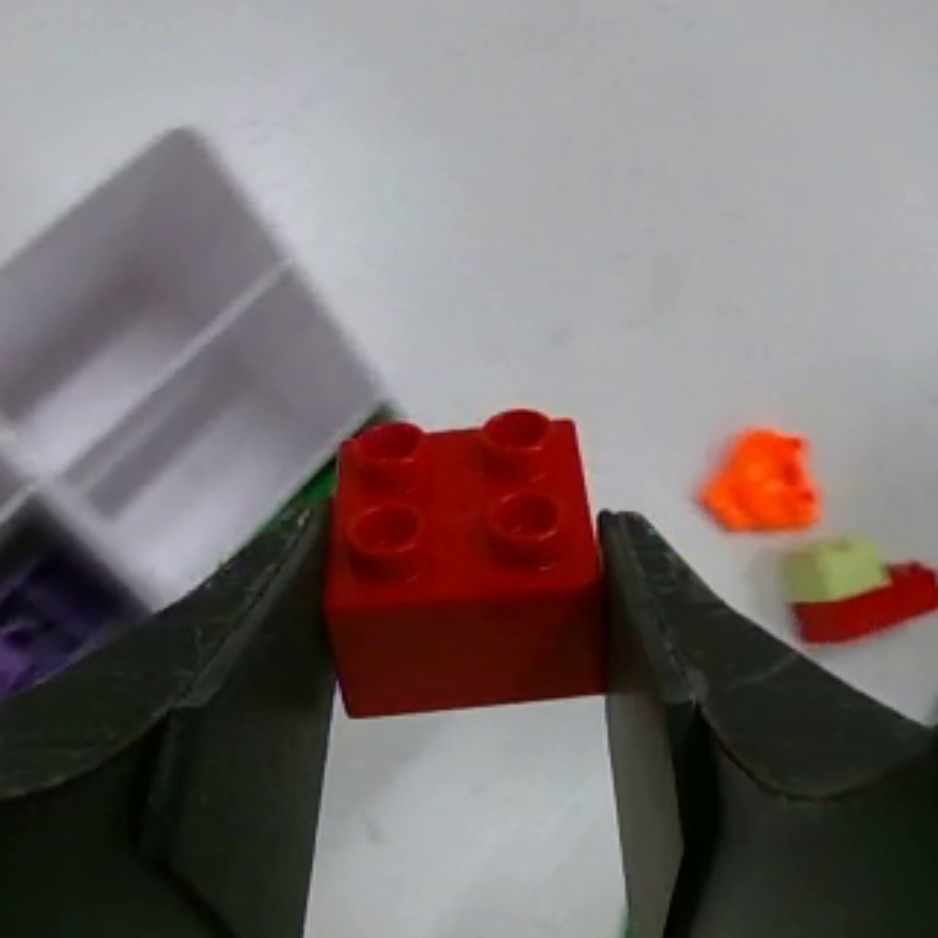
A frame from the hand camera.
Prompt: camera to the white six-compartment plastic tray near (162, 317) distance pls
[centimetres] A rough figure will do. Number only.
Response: 43

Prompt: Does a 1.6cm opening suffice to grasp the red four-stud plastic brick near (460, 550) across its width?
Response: no

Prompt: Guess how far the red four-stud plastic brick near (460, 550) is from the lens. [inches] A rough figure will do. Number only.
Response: 5

